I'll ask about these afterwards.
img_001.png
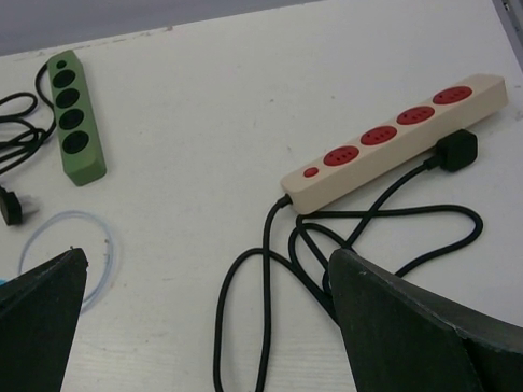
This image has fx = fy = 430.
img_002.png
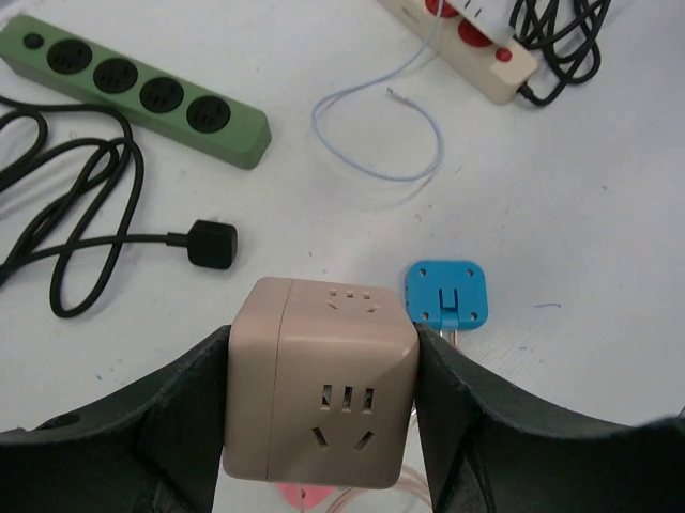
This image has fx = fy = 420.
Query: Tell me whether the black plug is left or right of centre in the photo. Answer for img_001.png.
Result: right
